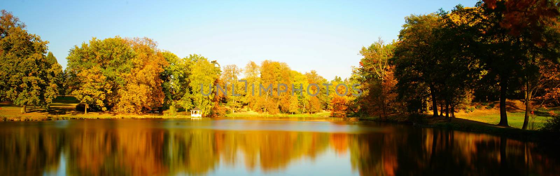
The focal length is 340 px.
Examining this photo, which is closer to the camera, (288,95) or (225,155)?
(225,155)

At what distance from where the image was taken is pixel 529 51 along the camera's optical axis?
19.8 meters

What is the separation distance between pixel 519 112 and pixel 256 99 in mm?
41030

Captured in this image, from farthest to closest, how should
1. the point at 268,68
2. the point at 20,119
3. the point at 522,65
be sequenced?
the point at 268,68 > the point at 20,119 > the point at 522,65

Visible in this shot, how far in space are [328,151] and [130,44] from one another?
4991cm

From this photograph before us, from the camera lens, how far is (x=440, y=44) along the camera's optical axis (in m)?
24.4

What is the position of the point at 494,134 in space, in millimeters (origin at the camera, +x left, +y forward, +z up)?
(-13319, 21094, -2908)

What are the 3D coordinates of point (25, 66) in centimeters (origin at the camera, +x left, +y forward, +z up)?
(2895, 3859, 241)

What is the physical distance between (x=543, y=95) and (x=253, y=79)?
53232 millimetres

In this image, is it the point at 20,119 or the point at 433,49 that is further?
the point at 20,119

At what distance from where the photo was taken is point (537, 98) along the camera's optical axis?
22.6 m

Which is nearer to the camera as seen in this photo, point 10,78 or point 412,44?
point 412,44

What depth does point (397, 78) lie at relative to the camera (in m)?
31.6

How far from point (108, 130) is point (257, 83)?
4561 cm

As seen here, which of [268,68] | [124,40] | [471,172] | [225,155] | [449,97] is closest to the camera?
[471,172]

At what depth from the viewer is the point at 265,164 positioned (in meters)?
11.1

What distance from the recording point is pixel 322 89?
79.4 meters

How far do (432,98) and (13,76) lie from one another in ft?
150

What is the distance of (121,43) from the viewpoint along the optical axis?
48938 millimetres

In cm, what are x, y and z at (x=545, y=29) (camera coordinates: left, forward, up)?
(-1411, 1802, 310)

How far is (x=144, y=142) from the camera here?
1642 cm

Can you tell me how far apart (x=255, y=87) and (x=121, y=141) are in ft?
166

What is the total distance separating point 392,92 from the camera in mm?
36156
